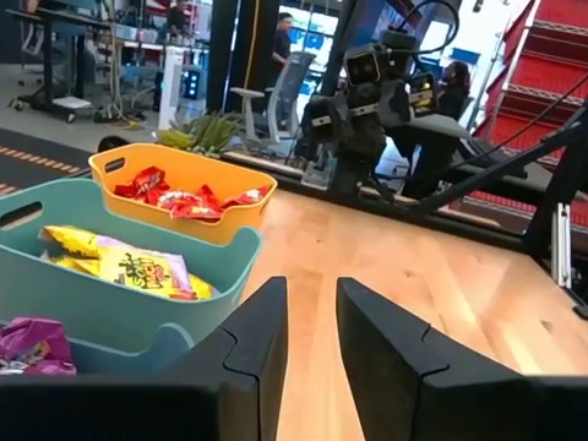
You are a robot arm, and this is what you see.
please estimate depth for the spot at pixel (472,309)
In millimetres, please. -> 494
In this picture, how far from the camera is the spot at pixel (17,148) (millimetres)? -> 2947
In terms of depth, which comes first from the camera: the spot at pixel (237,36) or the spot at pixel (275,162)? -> spot at pixel (275,162)
